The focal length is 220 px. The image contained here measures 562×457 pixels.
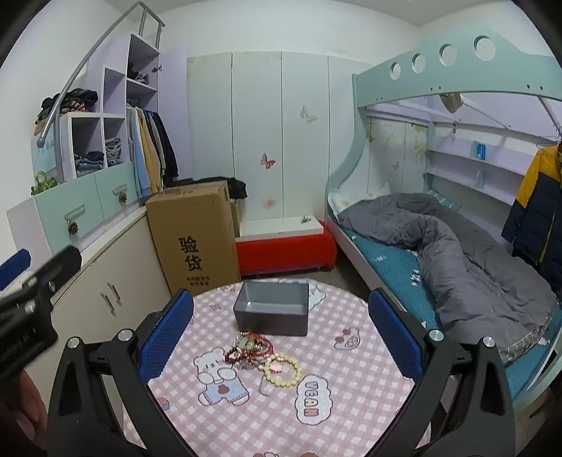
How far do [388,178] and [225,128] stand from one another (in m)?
1.513

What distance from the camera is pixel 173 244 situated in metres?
1.105

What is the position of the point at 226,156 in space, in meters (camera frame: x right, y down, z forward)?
(-0.429, -0.574, 1.628)

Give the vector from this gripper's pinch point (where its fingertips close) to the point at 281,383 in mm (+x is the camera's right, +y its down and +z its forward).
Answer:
(1, 220, 165)

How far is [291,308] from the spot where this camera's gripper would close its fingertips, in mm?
367

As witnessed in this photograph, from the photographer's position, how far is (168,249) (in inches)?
43.88

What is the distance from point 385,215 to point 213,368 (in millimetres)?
1457

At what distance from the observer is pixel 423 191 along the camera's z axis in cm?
192.5

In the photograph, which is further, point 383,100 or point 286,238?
point 286,238

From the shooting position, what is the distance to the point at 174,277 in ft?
3.911

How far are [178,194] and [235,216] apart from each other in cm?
50.2

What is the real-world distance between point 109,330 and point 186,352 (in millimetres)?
565

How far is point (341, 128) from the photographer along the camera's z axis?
163.6 centimetres

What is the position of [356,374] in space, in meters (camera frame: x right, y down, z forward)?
(0.132, 0.253, 0.298)

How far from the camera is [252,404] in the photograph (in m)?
0.259

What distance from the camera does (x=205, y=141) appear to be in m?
1.552

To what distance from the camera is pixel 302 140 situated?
5.401ft

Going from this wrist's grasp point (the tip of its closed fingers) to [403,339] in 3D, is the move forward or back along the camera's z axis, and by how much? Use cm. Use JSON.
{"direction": "back", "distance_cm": 6.1}

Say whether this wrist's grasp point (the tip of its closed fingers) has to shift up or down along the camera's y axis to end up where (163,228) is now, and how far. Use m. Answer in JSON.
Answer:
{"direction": "up", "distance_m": 0.039}

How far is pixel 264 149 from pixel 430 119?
1.714 meters

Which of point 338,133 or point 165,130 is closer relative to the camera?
point 165,130

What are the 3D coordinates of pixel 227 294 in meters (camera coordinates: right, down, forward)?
(-0.134, 0.165, 0.522)

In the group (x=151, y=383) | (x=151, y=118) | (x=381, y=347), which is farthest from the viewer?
(x=151, y=118)

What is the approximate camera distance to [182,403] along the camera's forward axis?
0.808 ft

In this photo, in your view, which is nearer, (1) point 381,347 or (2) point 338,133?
(1) point 381,347

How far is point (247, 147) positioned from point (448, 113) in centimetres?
189.0

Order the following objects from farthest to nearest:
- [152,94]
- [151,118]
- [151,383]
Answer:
[152,94] → [151,118] → [151,383]
